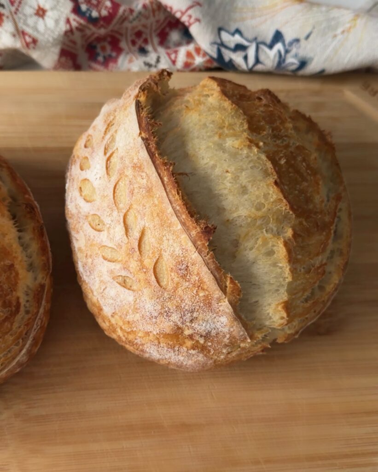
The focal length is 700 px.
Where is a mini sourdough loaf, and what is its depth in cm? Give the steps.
Location: (181, 210)
Endpoints: (127, 92), (278, 339)
Span in pixels = sqrt((278 - 127)^2 + (339 - 92)^2) = 289 px
Actual span ≈ 18.0 cm
Distance = focal length * actual span / span in pixels = 700 * 18.0 / 289 = 43.6 cm
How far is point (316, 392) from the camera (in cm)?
50.4
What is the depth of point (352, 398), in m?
0.504
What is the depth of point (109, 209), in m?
0.439
